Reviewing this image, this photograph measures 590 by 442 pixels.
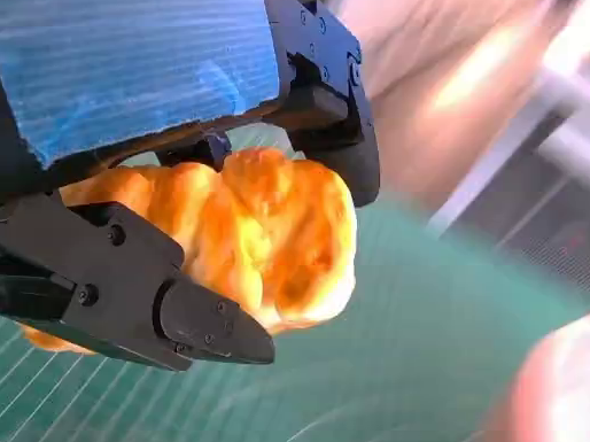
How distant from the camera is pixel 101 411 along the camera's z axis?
0.190m

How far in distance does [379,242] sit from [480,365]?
11.1cm

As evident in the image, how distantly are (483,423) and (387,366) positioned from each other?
6.6cm

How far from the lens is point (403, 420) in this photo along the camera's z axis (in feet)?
0.801

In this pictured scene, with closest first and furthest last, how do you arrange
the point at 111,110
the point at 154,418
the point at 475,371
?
the point at 111,110
the point at 154,418
the point at 475,371

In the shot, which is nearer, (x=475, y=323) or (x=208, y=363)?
(x=208, y=363)

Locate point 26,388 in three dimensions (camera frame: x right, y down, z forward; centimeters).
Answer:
(-11.3, 7.1, 18.6)

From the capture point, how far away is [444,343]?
0.297 meters

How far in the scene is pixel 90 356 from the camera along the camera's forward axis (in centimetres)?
20.5

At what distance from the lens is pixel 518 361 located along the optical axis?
31.2cm

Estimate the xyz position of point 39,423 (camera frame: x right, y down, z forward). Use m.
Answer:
(-0.104, 0.082, 0.179)

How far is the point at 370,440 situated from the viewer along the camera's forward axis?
0.229m

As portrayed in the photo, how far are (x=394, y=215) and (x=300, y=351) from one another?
0.174m

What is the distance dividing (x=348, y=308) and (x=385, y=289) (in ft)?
0.126

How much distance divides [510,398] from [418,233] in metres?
0.208

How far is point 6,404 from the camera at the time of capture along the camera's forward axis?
17.9cm

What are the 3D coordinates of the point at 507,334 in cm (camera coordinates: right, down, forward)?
(15.6, 8.3, 32.7)

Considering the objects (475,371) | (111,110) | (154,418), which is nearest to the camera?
(111,110)

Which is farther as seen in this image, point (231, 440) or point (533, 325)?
point (533, 325)

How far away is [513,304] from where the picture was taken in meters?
0.357

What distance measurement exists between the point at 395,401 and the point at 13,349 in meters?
0.195

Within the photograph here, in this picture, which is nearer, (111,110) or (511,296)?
(111,110)

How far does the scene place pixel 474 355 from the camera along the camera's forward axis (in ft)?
0.985
